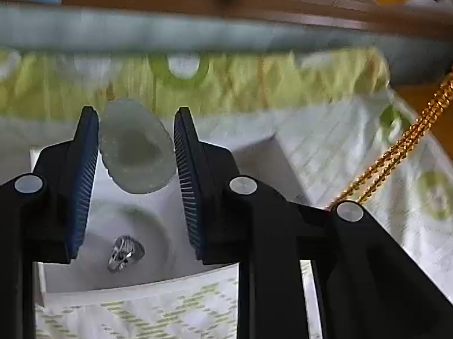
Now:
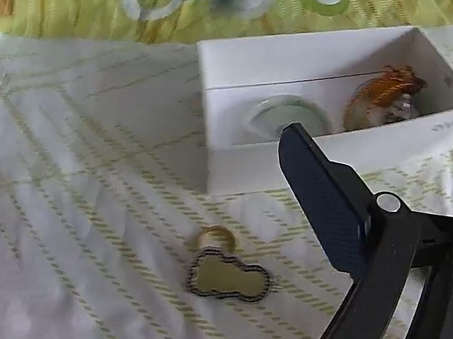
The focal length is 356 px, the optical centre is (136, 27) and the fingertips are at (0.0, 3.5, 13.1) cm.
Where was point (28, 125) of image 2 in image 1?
out of view
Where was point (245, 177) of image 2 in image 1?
[80, 293]
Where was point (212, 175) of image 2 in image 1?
[48, 291]
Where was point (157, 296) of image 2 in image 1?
out of view
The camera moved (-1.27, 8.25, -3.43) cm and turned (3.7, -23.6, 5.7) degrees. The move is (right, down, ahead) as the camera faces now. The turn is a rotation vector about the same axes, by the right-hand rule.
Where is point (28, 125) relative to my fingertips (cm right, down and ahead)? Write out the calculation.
Match in image 1: out of view, so can't triangulate
Depth by eye ≈ 24.8 cm
Right of the camera ≈ -7.9 cm
Down from the camera ≈ 7.2 cm
From the fingertips = (right, down, depth) - fingertips = (-7.9, 7.2, 24.8) - (0.0, 3.5, 13.1) = (-7.9, 3.7, 11.7) cm
Would closing now pinch that exact spot? no
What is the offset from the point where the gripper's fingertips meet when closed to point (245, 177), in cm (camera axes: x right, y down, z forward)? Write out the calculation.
Match in image 1: (80, 293)
Lens distortion: too large to triangulate
Depth by eye ≈ 17.5 cm
Right of the camera ≈ 6.0 cm
Down from the camera ≈ 8.2 cm
From the fingertips = (right, down, depth) - fingertips = (6.0, 8.2, 17.5) - (0.0, 3.5, 13.1) = (6.0, 4.7, 4.4) cm
Would closing now pinch that exact spot? no
